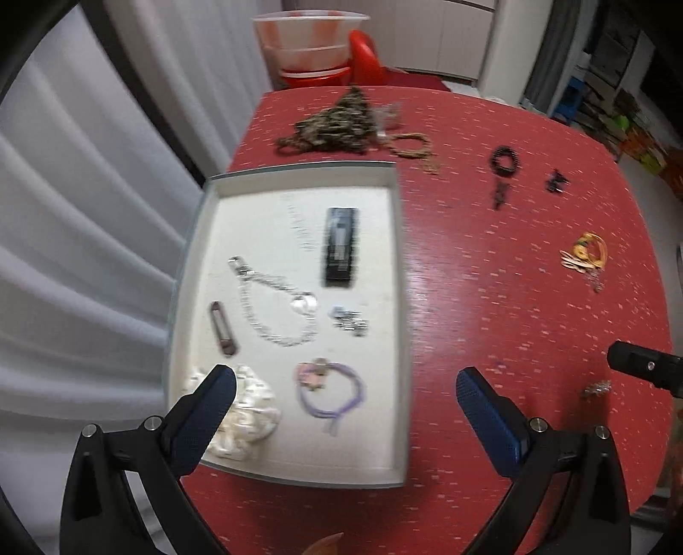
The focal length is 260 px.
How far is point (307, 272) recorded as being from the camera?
0.245 meters

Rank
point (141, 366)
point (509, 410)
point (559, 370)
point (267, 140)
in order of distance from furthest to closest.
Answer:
point (141, 366)
point (267, 140)
point (559, 370)
point (509, 410)

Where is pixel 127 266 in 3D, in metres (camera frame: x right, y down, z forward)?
(-0.312, -0.037, 0.288)

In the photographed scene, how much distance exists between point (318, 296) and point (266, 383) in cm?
9.1

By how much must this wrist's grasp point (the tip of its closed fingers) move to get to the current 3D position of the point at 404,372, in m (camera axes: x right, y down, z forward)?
(0.047, 0.027, 0.062)

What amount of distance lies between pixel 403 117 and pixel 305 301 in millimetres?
305

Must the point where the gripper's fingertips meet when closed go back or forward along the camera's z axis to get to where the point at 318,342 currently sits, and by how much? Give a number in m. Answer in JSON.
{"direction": "forward", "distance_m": 0.094}

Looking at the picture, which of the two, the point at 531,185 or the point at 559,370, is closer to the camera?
the point at 559,370

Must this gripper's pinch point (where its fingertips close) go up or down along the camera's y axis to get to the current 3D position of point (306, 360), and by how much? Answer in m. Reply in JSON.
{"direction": "down", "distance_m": 0.023}

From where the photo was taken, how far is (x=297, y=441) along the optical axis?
7.84 inches

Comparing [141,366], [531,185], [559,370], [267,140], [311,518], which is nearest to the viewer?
[311,518]

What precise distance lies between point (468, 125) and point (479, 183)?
13.1 centimetres

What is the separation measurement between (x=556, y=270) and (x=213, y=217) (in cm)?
40.4

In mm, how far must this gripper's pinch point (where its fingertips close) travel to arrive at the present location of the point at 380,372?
94

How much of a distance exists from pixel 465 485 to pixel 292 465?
16.0 cm

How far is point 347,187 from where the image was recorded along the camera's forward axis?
274 mm

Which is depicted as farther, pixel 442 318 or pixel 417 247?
pixel 417 247

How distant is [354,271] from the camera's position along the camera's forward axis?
242 mm

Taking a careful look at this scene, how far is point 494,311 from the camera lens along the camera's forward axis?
224mm

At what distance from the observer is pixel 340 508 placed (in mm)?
179

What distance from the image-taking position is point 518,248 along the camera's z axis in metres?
0.242

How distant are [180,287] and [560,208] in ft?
1.539

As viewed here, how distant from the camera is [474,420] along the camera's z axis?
85 mm

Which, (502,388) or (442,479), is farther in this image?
(502,388)

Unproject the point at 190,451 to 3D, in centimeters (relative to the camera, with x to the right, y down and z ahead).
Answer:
(-4.9, 5.1, 6.4)

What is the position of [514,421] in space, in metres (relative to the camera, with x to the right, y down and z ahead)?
(0.056, 0.042, 0.065)

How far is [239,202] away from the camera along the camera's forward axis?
281mm
